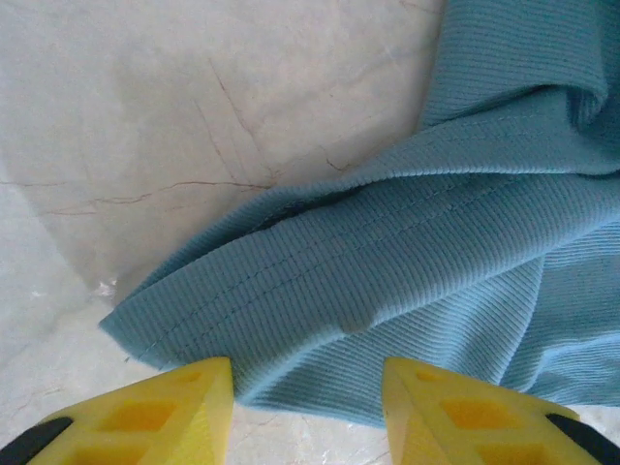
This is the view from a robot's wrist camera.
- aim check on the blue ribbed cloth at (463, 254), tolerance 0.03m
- No
